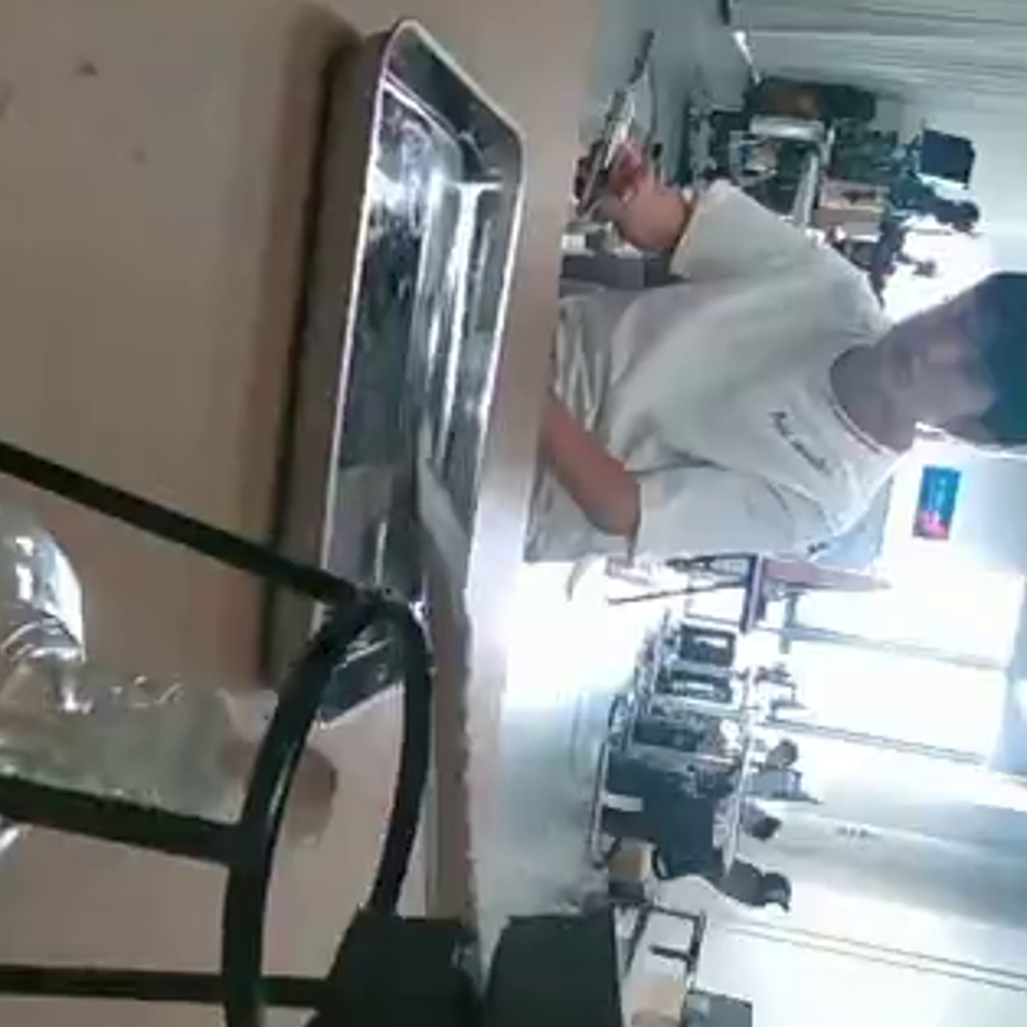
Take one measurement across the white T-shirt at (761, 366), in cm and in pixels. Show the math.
Real size: about 37.9 cm
Opposite edges: (603, 441), (878, 312)
Apparent size = sqrt((878 - 603)^2 + (441 - 312)^2) = 304 px
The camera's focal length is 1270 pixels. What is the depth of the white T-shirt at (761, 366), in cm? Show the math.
Distance from the camera = focal length * real size / apparent size = 1270 * 37.9 / 304 = 158.3 cm
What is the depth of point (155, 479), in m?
0.372
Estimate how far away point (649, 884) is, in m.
6.099
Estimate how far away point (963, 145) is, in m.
5.964
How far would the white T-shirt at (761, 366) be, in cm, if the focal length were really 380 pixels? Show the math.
Distance from the camera = focal length * real size / apparent size = 380 * 37.9 / 304 = 47.4 cm
